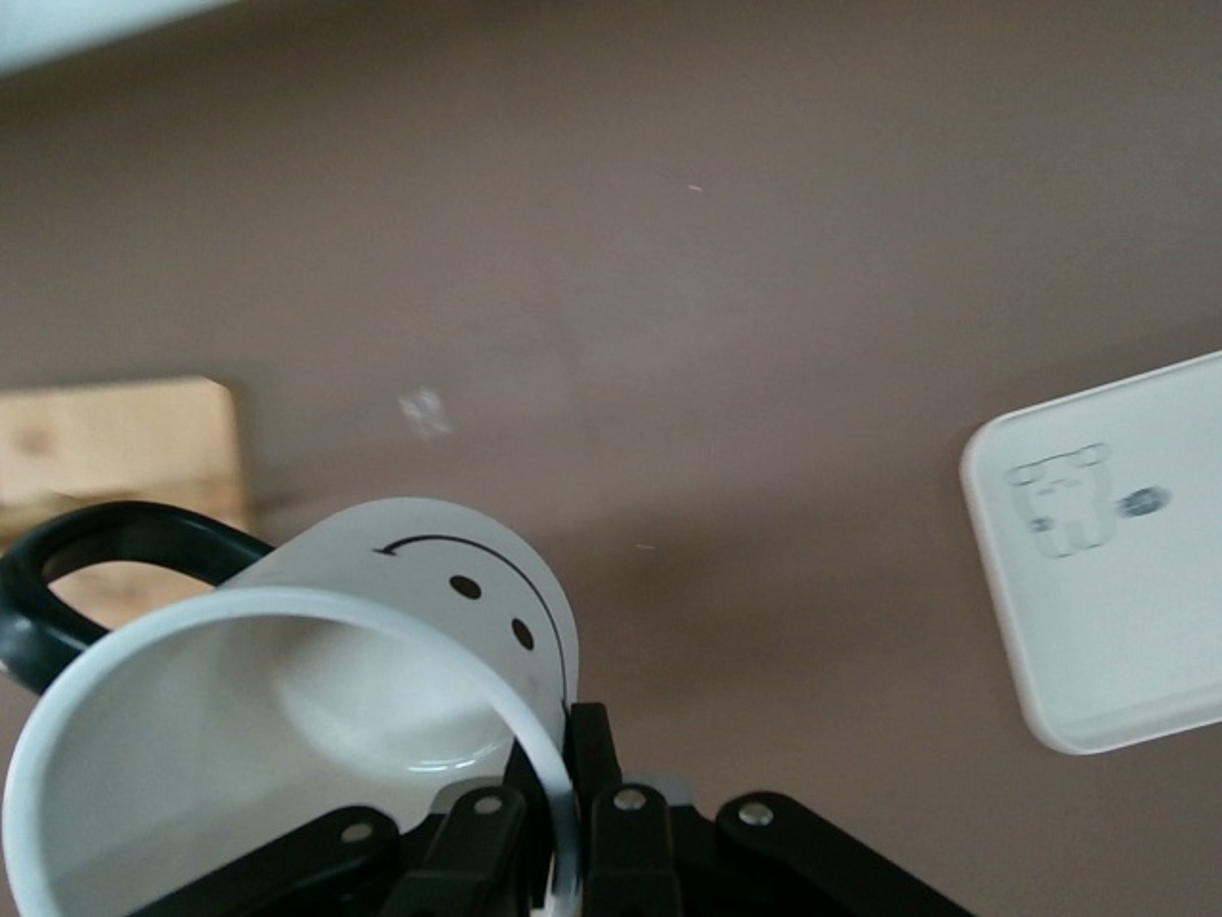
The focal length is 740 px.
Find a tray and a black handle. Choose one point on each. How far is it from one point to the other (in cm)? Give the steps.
Tray: pixel (1093, 488), depth ≈ 45.1 cm
Black handle: pixel (44, 631), depth ≈ 14.2 cm
Offset in the image plane ≈ 40.4 cm
Depth offset = 45.1 − 14.2 = 30.9 cm
Total distance = √(offset in the image plane² + depth offset²) = √(40.4² + 30.9²) = 50.9 cm
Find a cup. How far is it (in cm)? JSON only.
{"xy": [367, 663], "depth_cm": 20.6}
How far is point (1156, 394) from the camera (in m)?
0.446
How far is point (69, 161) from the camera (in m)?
0.467
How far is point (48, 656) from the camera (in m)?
0.141
